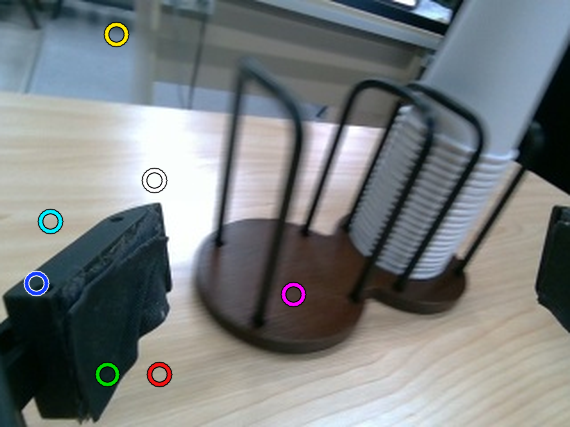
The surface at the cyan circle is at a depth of 25 cm.
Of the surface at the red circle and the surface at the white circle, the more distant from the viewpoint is the surface at the white circle.
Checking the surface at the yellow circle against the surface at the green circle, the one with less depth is the surface at the green circle.
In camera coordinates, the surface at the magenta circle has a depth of 22 cm.
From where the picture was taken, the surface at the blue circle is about 6 cm away.
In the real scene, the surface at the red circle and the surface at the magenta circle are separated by 8 cm, point to point.
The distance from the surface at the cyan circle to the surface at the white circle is 8 cm.
